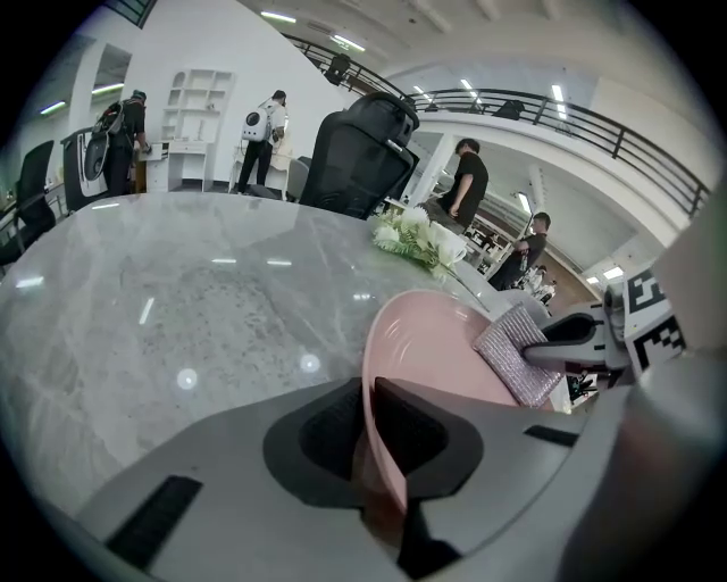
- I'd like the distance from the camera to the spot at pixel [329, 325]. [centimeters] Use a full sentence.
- From where the picture was taken, the spot at pixel [329, 325] is about 14.9 cm away.
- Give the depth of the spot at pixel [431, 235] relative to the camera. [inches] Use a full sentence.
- From the viewpoint of this photo, the spot at pixel [431, 235] is 13.8 in away.
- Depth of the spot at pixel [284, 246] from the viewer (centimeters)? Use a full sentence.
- The estimated depth of the spot at pixel [284, 246] from the camera is 21.4 cm.
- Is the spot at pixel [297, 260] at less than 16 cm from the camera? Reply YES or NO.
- NO
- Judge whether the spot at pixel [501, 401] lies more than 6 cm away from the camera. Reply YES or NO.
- YES
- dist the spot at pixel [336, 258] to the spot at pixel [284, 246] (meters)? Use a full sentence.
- The spot at pixel [336, 258] and the spot at pixel [284, 246] sit about 0.074 m from each other.
